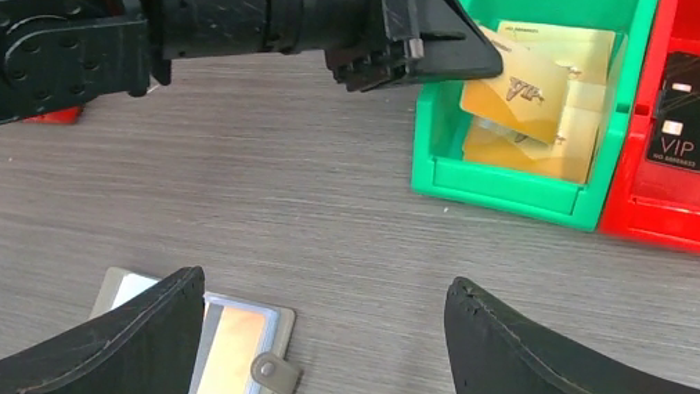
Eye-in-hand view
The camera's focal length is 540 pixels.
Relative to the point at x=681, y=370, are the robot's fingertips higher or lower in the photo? higher
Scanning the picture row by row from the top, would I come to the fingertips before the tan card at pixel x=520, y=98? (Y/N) N
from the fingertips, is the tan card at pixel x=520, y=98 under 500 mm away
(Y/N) Y
